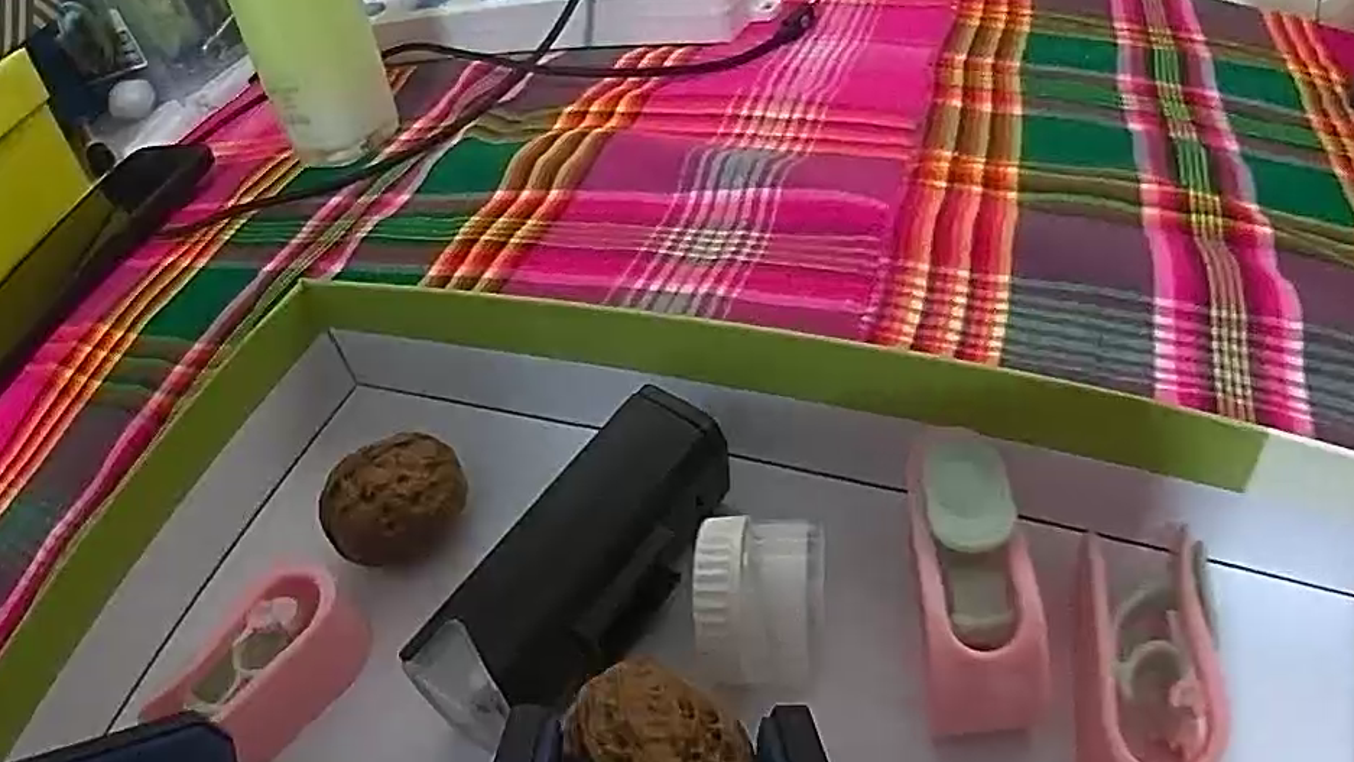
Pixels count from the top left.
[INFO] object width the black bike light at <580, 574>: 1 in
